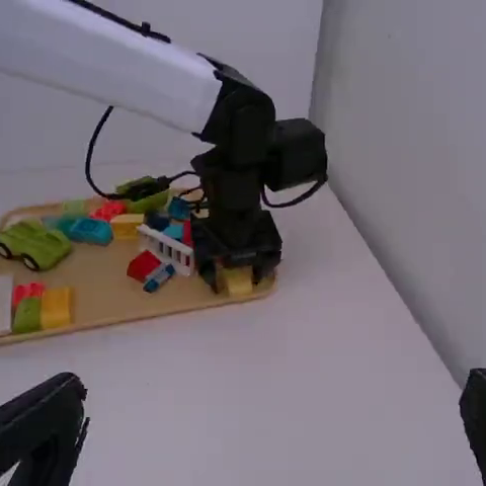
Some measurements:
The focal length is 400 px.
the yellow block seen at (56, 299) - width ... 34 millimeters
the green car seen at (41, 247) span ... 93 millimeters
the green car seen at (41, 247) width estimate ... 62 millimeters
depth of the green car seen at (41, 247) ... 544 millimeters
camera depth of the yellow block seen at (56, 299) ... 487 millimeters
